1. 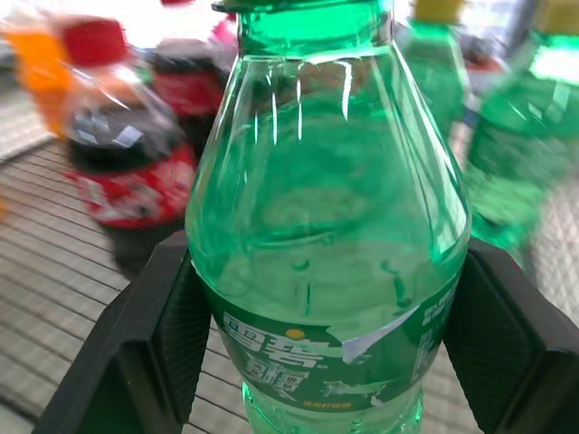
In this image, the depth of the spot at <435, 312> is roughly 6.6 cm.
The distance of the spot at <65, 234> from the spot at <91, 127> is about 16.0 cm.
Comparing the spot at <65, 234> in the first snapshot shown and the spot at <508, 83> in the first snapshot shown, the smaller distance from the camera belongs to the spot at <508, 83> in the first snapshot shown.
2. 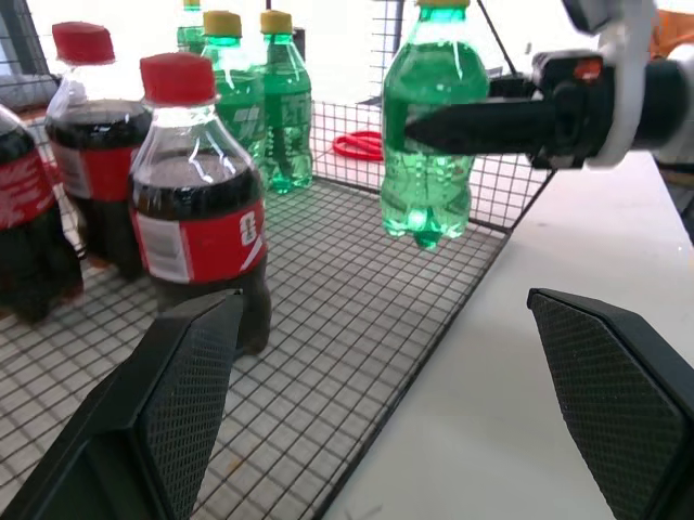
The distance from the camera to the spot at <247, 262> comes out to 21.0 cm.
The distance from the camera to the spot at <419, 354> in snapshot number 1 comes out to 7.1 cm.
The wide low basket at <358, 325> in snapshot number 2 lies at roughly 27.8 cm from the camera.
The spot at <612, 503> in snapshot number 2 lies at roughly 7.1 cm from the camera.
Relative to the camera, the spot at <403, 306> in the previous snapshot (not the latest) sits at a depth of 6.1 cm.
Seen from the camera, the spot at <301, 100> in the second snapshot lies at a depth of 39.8 cm.
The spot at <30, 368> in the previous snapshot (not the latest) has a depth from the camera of 20.5 cm.
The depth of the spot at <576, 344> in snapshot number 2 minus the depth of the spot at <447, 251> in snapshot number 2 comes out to -27.3 cm.
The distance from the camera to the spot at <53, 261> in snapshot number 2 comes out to 24.9 cm.
